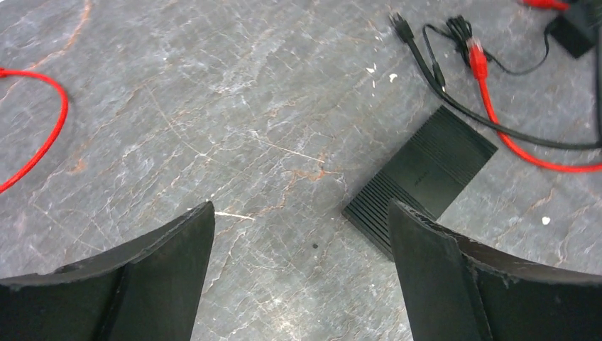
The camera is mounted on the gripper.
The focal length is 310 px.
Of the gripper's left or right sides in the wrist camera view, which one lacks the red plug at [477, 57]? Left.
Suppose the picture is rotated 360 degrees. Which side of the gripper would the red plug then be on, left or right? Right.
